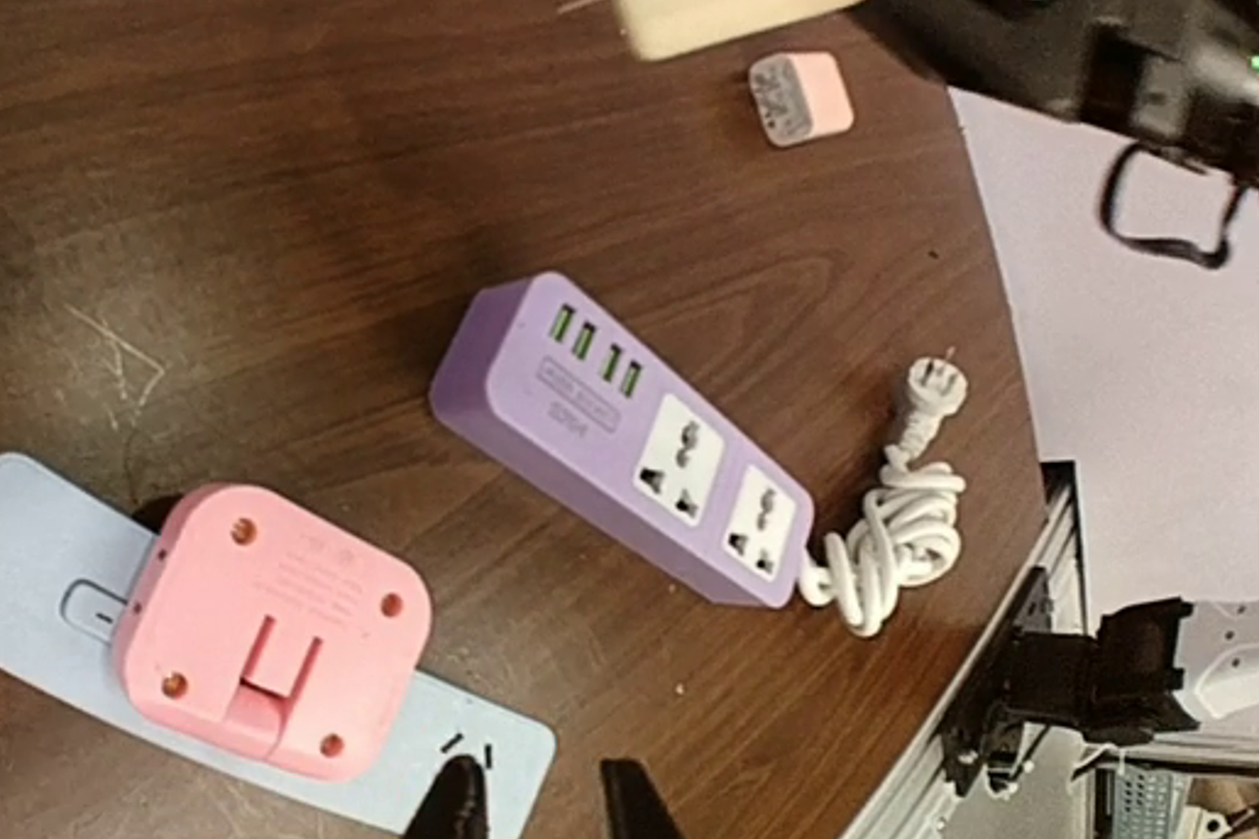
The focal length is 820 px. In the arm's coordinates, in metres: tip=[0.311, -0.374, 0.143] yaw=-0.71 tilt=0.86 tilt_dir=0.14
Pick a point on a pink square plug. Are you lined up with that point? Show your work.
Pink square plug: pixel (270, 624)
Spot straight below the gripper: (284, 670)
Error right in the image ≈ -0.003 m
Error up in the image ≈ 0.010 m
Image right, in the arm's axes = (cos(yaw), sin(yaw)) = (cos(-0.71), sin(-0.71)) = (0.758, -0.652)
Image up, in the arm's axes = (-sin(yaw), cos(yaw)) = (0.652, 0.758)
Move = error right × image right + error up × image up = -0.003 × (0.758, -0.652) + 0.010 × (0.652, 0.758) = (0.004, 0.010) m
Target = tip + move = (0.311, -0.374) + (0.004, 0.010) = (0.315, -0.364) m
Length of the move = √(0.004² + 0.010²) = 0.011 m
Lined up (within 0.02 m)? 0.011 < 0.02, so yes
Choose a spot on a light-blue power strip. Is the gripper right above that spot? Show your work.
Light-blue power strip: pixel (13, 534)
Spot straight below the gripper: (284, 670)
Error right in the image ≈ -0.058 m
Error up in the image ≈ 0.026 m
Image right, in the arm's axes = (cos(yaw), sin(yaw)) = (cos(-0.71), sin(-0.71)) = (0.758, -0.652)
Image up, in the arm's axes = (-sin(yaw), cos(yaw)) = (0.652, 0.758)
Move = error right × image right + error up × image up = -0.058 × (0.758, -0.652) + 0.026 × (0.652, 0.758) = (-0.027, 0.058) m
Target = tip + move = (0.311, -0.374) + (-0.027, 0.058) = (0.284, -0.316) m
Length of the move = √((-0.027)² + 0.058²) = 0.064 m
Lined up (within 0.02 m)? 0.064 ≥ 0.02, so no
